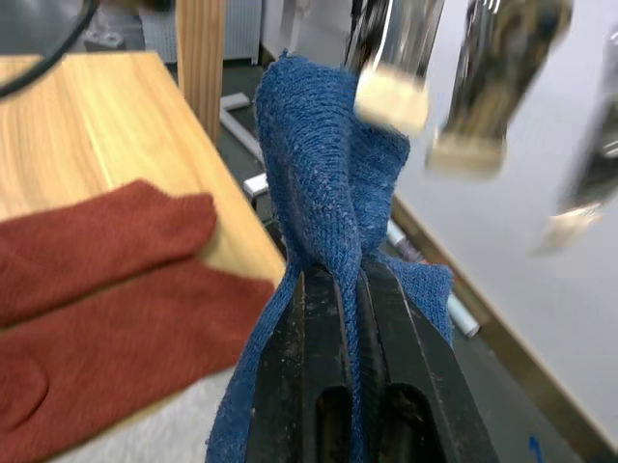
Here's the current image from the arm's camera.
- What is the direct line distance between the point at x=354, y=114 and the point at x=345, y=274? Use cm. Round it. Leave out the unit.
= 4
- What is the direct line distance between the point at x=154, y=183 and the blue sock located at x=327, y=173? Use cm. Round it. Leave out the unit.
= 28
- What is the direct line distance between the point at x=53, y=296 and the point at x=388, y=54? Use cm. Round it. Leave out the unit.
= 24
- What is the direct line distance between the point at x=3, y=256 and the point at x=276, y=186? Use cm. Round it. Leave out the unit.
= 23
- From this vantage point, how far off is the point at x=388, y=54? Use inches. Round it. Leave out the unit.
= 4
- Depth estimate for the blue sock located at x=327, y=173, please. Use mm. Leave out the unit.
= 92
